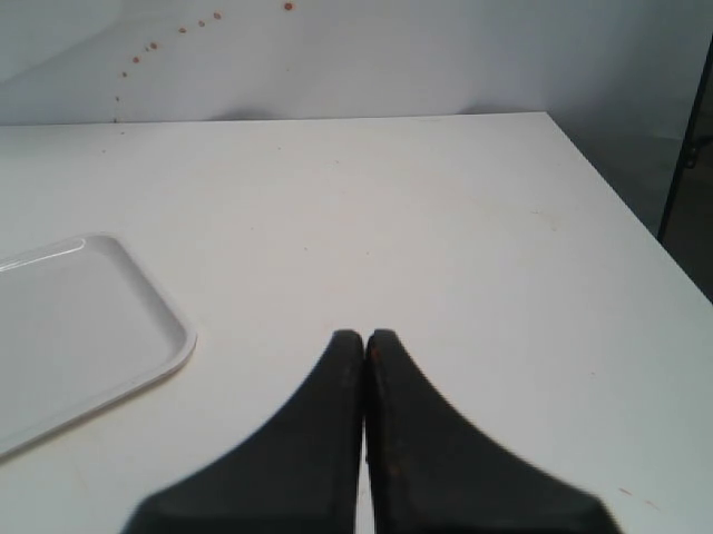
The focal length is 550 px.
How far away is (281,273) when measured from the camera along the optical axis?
444mm

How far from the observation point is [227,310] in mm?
405

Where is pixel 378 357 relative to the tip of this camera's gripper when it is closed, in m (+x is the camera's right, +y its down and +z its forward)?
(0.002, -0.013, -0.019)

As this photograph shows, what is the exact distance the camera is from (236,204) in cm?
54.2

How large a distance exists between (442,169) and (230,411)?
1.206ft

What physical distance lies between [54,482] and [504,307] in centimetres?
30.3

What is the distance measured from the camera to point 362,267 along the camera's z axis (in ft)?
1.473

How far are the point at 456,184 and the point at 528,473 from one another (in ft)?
1.717

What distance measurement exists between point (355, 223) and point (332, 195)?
0.196 feet

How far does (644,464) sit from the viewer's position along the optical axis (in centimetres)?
29.9

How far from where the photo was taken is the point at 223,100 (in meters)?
0.715

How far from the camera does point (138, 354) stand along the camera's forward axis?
367 millimetres

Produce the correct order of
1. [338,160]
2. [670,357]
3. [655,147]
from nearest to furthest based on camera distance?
1. [670,357]
2. [338,160]
3. [655,147]

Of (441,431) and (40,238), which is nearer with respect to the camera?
(441,431)

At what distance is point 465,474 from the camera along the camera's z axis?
0.205 feet

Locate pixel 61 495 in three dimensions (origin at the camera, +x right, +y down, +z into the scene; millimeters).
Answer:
(-152, 130, 285)

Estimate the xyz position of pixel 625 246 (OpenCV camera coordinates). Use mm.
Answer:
(230, 3, 473)

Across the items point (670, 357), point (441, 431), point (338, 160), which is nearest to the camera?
point (441, 431)

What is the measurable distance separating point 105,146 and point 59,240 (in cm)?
23.2

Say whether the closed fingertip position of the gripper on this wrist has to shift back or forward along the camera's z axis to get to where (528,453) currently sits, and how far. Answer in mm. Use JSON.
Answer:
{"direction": "forward", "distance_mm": 185}

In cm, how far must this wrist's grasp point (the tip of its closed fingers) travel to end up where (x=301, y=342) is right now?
26.2

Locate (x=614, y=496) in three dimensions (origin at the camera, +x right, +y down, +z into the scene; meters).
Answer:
(0.132, 0.130, 0.284)

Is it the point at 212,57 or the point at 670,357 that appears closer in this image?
the point at 670,357

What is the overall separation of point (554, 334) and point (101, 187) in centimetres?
46.2

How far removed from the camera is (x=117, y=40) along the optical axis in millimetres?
665

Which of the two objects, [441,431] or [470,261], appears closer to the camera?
[441,431]

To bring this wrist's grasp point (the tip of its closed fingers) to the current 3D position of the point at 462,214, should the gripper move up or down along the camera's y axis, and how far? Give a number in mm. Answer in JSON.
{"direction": "up", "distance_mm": 61}
